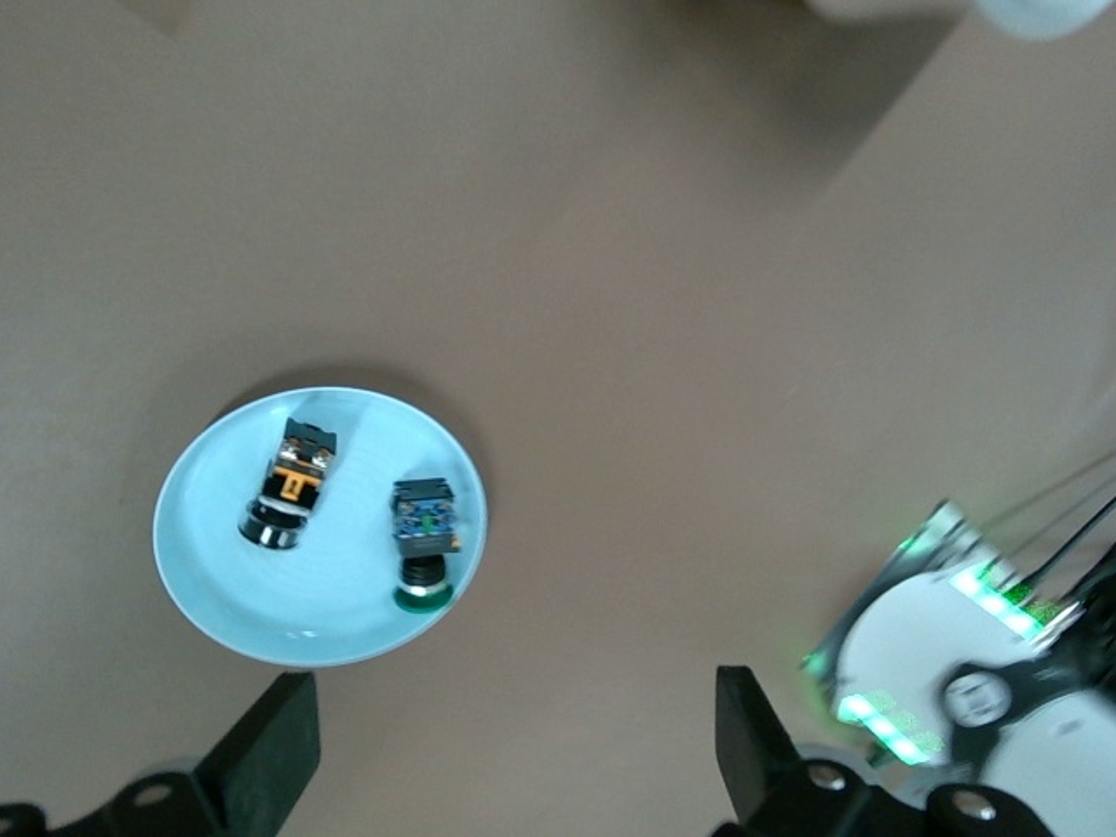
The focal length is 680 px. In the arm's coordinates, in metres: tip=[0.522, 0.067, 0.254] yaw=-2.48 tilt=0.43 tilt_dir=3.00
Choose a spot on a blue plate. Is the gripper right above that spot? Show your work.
Blue plate: at (311, 605)
Spot straight below the gripper: (408, 369)
Offset right in the image ≈ -0.078 m
Offset up in the image ≈ -0.149 m
Image right, in the arm's axes = (cos(yaw), sin(yaw)) = (cos(-2.48), sin(-2.48)) = (-0.789, -0.614)
Image up, in the arm's axes = (-sin(yaw), cos(yaw)) = (0.614, -0.789)
Move = offset right × image right + offset up × image up = -0.078 × (-0.789, -0.614) + (-0.149) × (0.614, -0.789) = (-0.030, 0.165) m
Target = tip + move = (0.522, 0.067) + (-0.030, 0.165) = (0.492, 0.232) m
Length of the move = √((-0.030)² + 0.165²) = 0.168 m
Lined up (within 0.02 m)? 0.168 ≥ 0.02, so no
